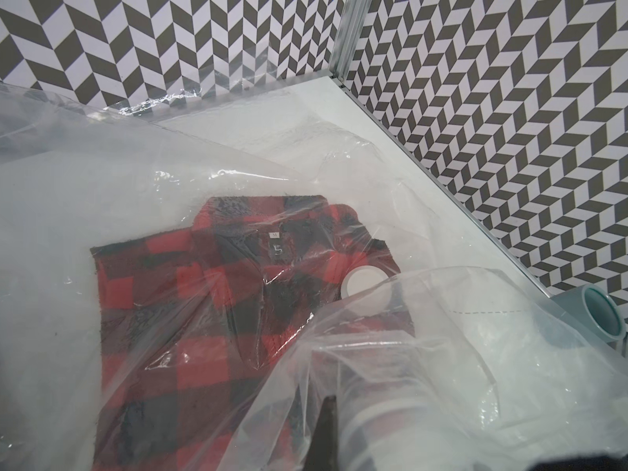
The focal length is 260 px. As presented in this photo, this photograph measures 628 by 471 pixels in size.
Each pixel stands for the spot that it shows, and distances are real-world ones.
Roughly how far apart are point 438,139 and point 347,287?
1.265ft

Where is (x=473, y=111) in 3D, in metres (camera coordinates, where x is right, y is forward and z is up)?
(0.279, 0.468, 0.204)

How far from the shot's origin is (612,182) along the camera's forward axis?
392 millimetres

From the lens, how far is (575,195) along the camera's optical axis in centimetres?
42.8

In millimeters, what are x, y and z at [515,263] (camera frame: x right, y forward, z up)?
(377, 493, -48)

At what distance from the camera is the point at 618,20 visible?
1.062 ft

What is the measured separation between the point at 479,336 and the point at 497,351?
0.103 ft

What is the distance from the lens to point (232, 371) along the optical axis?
0.24m

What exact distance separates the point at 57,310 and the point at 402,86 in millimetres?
610

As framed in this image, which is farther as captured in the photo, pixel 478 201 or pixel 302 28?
pixel 478 201

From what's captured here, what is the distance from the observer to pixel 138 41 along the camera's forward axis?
31.2 cm

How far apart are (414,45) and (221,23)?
33.4cm

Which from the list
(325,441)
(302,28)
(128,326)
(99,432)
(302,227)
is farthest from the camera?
(302,28)

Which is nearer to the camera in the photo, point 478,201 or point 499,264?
point 499,264

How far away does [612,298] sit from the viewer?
1.499ft

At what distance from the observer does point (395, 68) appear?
528 mm

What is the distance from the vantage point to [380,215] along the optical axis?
433 mm

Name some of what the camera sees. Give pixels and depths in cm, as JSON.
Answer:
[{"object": "red checked shirt", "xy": [210, 311], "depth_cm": 25.8}, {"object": "vacuum bag", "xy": [47, 204], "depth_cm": 27.7}]
